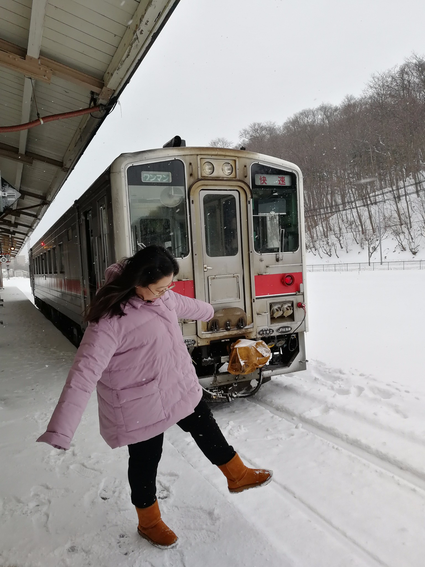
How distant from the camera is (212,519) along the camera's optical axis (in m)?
2.70

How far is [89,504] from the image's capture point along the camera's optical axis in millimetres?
2941

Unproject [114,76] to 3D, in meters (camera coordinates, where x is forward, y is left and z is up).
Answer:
(5.02, 1.21, 2.57)

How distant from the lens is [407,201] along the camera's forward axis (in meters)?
35.6

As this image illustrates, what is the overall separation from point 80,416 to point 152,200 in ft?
10.2

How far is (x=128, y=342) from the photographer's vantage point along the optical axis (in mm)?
2221

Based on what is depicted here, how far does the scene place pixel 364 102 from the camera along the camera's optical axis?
4072 cm

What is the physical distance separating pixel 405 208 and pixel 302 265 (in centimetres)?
3662

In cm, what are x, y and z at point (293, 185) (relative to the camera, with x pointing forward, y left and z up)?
(537, -108, 130)

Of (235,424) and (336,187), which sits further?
(336,187)

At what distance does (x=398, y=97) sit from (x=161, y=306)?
42850 millimetres

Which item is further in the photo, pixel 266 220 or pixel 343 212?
pixel 343 212

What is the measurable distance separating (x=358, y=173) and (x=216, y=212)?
130ft

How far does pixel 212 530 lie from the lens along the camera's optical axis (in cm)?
259

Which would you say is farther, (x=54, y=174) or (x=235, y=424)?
(x=54, y=174)

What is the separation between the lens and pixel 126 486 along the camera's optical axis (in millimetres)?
3172

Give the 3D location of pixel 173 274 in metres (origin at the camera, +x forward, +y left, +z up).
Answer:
(2.36, 0.23, 0.05)

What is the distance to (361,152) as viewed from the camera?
132 feet

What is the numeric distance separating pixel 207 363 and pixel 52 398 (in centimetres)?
225

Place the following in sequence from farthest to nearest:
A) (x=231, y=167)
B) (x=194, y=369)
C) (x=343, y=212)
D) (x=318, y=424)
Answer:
(x=343, y=212)
(x=231, y=167)
(x=318, y=424)
(x=194, y=369)

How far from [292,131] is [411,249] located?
1833 cm

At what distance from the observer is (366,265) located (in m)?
32.0

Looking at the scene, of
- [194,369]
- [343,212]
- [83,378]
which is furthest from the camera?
[343,212]
